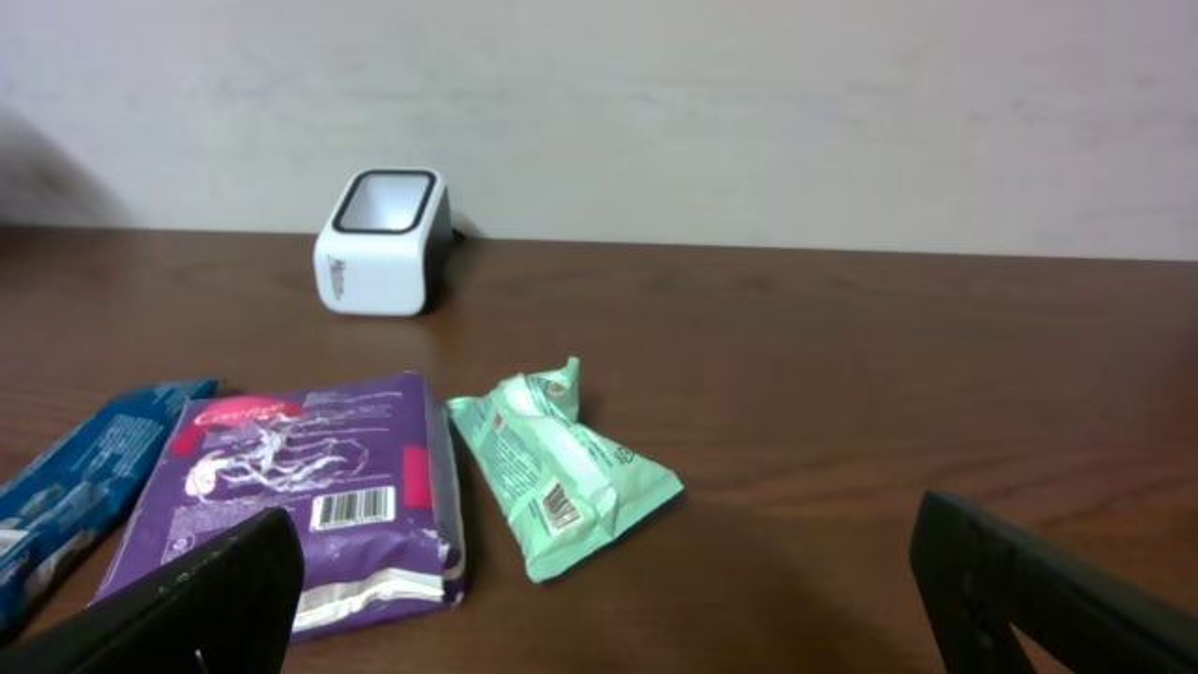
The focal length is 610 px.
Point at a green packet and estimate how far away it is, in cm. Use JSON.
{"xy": [575, 487], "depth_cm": 28.5}
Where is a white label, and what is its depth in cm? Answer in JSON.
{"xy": [350, 508], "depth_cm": 24.3}
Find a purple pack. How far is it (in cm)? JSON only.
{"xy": [334, 452], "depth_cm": 26.7}
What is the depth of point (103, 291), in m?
0.53
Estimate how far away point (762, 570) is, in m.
0.28
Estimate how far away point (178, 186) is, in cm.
62.5
